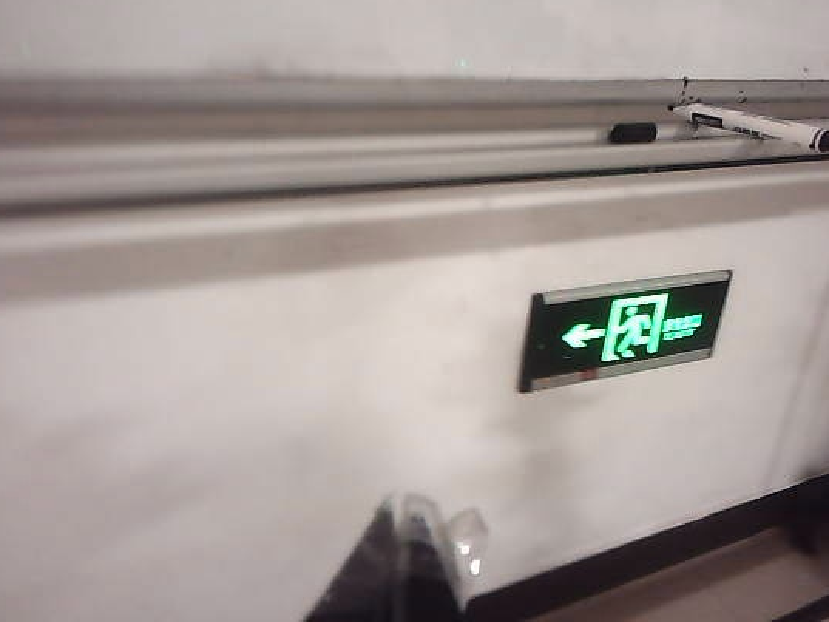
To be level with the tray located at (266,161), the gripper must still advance 31 cm.
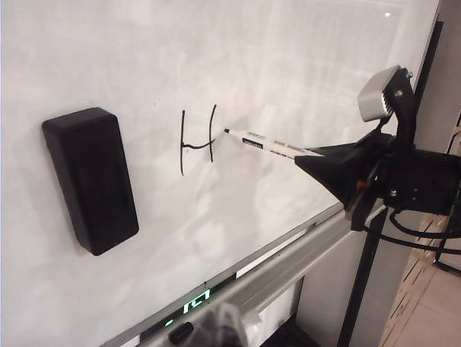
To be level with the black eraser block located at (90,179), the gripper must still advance 18 cm.
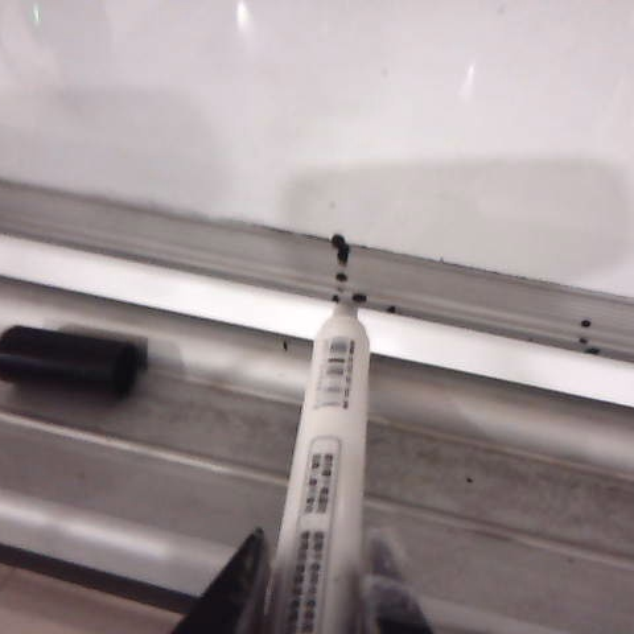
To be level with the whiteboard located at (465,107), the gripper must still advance 7 cm.
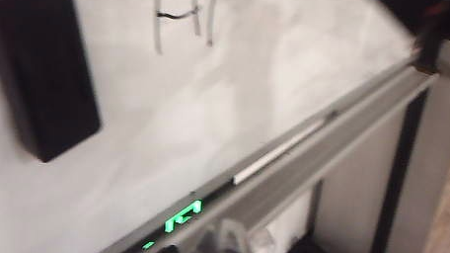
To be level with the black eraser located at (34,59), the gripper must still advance 18 cm.
